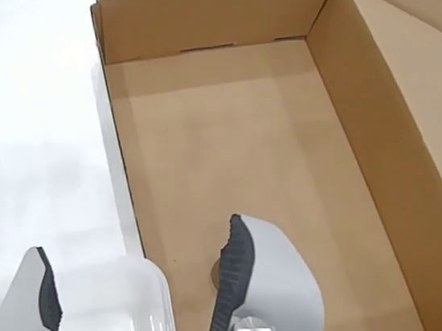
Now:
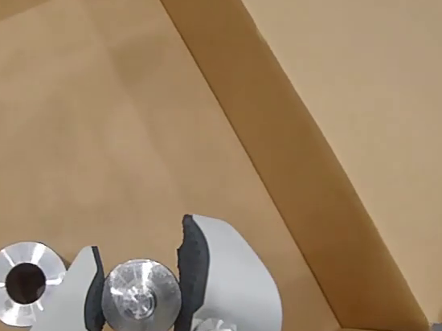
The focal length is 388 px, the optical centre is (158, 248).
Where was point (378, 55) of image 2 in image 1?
out of view
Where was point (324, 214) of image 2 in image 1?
[441, 263]
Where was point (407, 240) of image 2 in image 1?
out of view
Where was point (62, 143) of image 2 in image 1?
[254, 177]
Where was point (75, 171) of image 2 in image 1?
[261, 199]
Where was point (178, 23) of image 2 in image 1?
[342, 118]
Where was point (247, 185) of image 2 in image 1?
[377, 236]
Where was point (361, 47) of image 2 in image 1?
out of view
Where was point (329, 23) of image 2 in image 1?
out of view
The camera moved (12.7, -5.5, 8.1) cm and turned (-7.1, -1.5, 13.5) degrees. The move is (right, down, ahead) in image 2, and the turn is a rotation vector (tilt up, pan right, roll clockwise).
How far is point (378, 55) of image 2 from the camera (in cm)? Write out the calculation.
Same point in image 1: out of view, so can't triangulate
Depth by eye ≈ 19.2 cm
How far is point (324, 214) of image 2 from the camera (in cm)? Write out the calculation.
Same point in image 1: (441, 263)
Lens distortion: too large to triangulate
Depth by eye ≈ 18.1 cm
